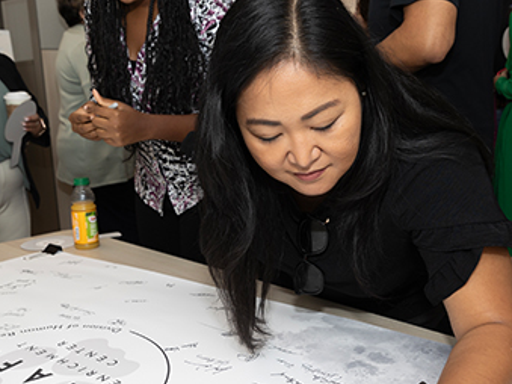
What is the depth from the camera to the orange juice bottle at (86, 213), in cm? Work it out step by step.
Edges: (79, 177), (87, 248)
Real size across the view ≈ 16.1 cm
Apparent size = √((87 − 79)² + (248 − 177)²) = 71 px
Focal length ≈ 570 px
Depth = focal length × real size ÷ apparent size = 570 × 16.1 ÷ 71 = 129.3 cm
